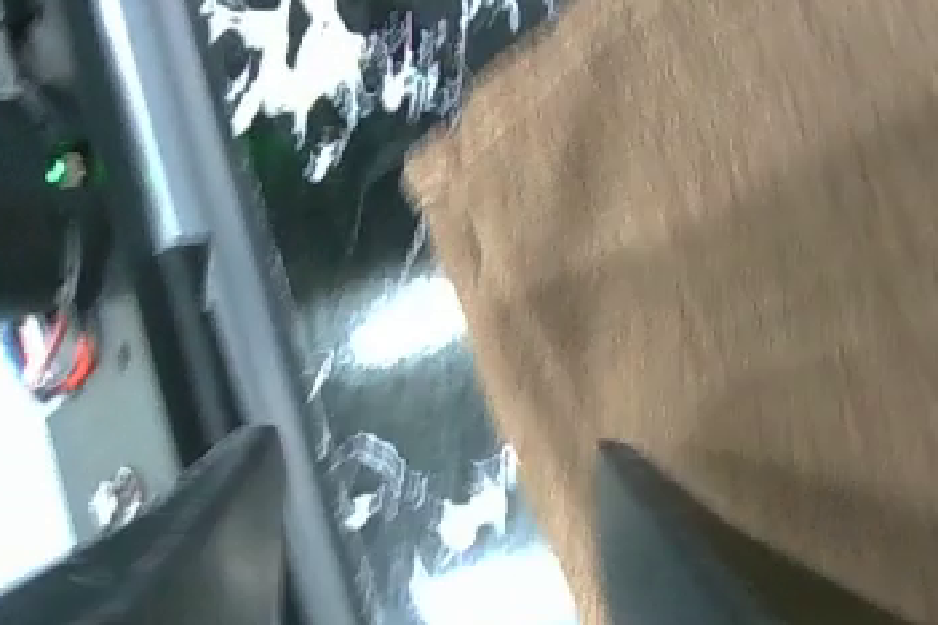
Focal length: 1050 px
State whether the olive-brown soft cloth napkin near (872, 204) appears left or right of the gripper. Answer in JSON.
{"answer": "right"}
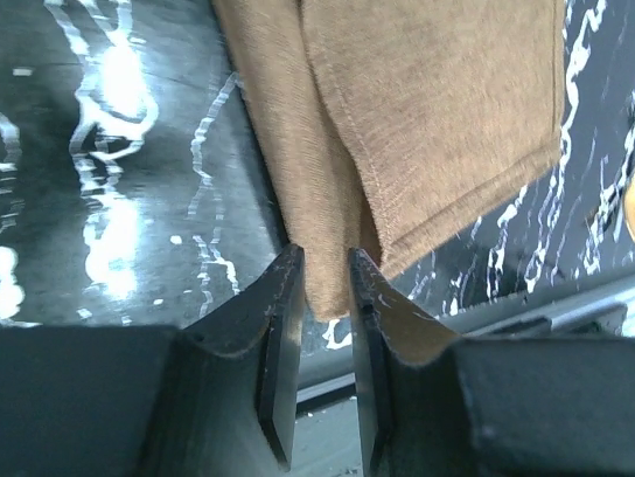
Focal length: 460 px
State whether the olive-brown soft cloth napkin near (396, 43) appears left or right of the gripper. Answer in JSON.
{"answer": "right"}
